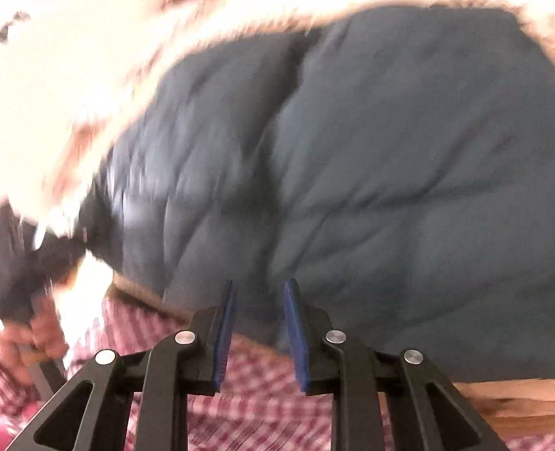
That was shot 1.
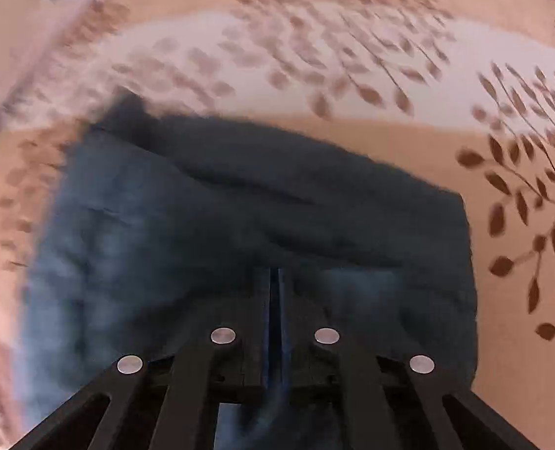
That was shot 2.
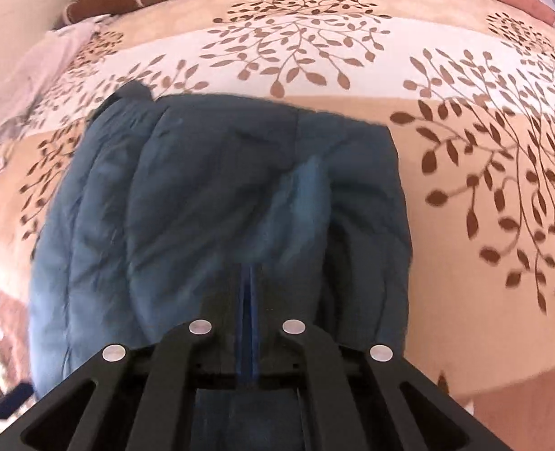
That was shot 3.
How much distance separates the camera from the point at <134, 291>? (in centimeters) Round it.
12
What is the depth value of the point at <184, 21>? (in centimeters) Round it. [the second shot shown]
41
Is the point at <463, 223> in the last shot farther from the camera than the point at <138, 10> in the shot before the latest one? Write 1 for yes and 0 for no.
0
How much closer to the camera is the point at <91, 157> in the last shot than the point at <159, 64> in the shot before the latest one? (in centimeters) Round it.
21
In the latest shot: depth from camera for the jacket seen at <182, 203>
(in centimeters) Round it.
14
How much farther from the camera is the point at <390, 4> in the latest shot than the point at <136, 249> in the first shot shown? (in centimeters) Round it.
15
